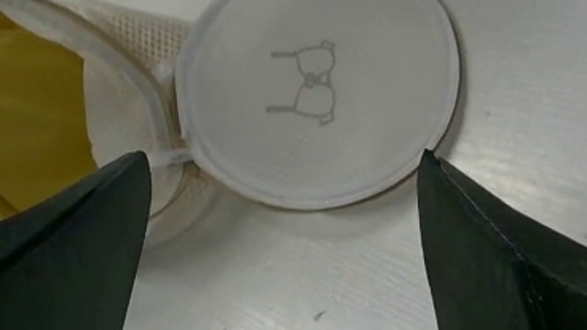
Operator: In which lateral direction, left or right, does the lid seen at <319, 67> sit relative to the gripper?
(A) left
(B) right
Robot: B
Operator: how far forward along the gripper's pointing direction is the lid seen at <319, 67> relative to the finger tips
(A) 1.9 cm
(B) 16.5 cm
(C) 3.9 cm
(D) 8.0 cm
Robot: B
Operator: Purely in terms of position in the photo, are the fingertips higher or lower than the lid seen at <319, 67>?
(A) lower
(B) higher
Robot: A
